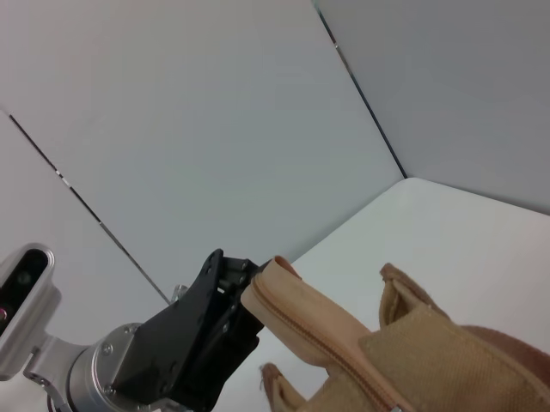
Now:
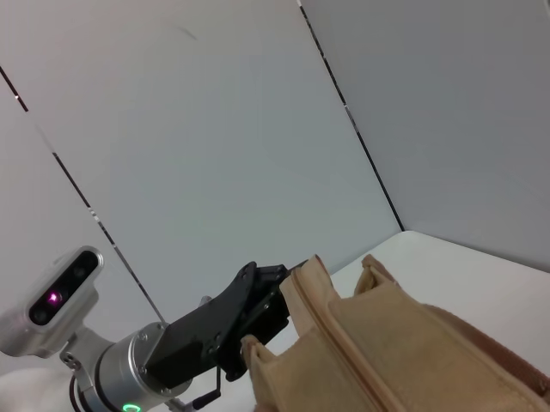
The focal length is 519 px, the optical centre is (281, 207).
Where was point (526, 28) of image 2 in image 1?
out of view
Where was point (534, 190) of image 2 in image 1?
out of view
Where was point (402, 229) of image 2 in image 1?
[404, 176]
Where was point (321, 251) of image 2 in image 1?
[318, 206]
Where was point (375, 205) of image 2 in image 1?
[374, 152]
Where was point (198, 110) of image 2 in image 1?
[170, 60]
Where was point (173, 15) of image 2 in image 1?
out of view
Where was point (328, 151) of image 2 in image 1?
[319, 96]
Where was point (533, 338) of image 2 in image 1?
out of view
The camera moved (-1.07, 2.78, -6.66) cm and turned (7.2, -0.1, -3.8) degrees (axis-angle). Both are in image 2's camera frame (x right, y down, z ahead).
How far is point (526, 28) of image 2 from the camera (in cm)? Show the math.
In image 1: out of view, so can't triangulate
Depth by eye ≈ 43.9 cm
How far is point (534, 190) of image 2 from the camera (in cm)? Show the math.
In image 1: out of view, so can't triangulate
Depth by eye ≈ 53.5 cm
